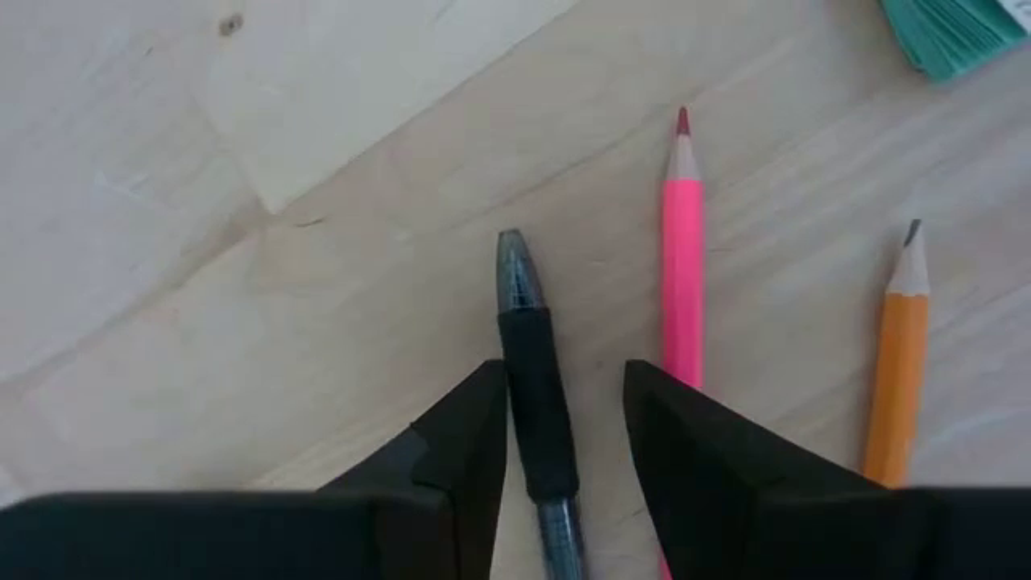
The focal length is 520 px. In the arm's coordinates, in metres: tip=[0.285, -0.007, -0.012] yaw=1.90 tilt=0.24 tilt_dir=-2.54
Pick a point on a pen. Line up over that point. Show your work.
Pen: pixel (537, 387)
Going straight down, the gripper lands at: (567, 385)
Offset right in the picture ≈ -0.006 m
Offset up in the picture ≈ 0.001 m
Picture right, in the arm's axes = (cos(yaw), sin(yaw)) = (cos(1.90), sin(1.90)) = (-0.323, 0.946)
Picture up, in the arm's axes = (-sin(yaw), cos(yaw)) = (-0.946, -0.323)
Move = offset right · picture right + offset up · picture up = -0.006 · (-0.323, 0.946) + 0.001 · (-0.946, -0.323) = (0.001, -0.006) m
Goal = tip + move = (0.285, -0.007) + (0.001, -0.006) = (0.286, -0.013) m
Distance to move = √(0.001² + (-0.006)²) = 0.006 m
Lined up to begin with (within 0.02 m)? 0.006 < 0.02, so yes
